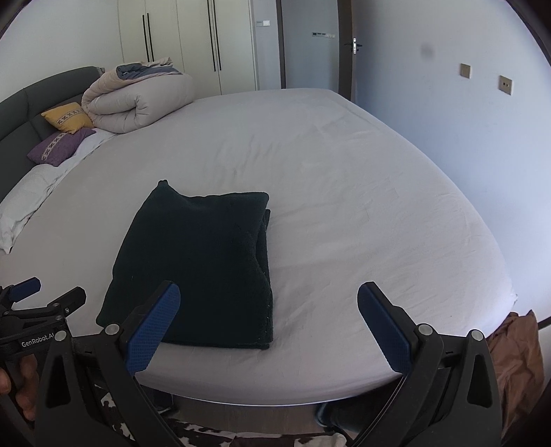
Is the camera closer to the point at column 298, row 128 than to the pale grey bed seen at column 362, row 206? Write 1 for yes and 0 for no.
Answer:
0
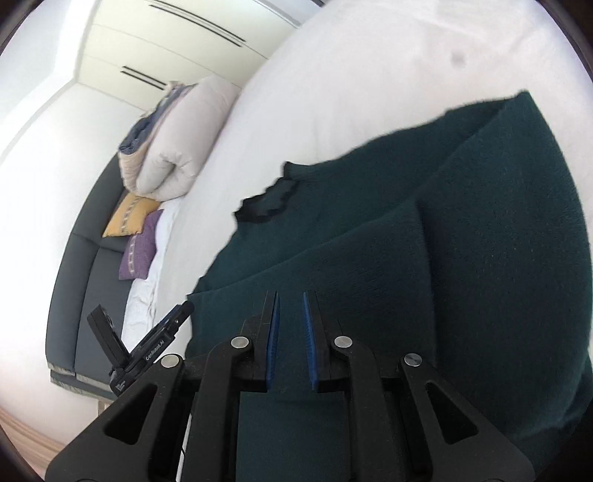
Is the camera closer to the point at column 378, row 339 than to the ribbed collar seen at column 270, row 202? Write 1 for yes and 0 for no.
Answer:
1
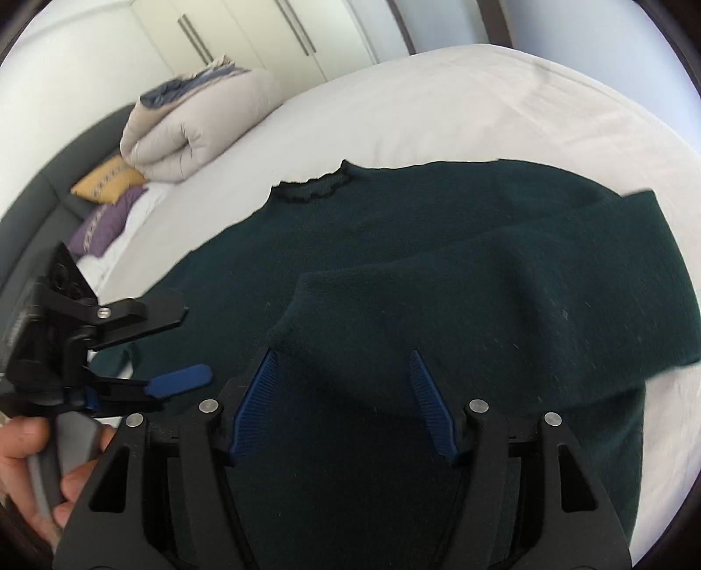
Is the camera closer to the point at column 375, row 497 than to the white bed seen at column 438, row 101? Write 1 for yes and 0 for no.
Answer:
1
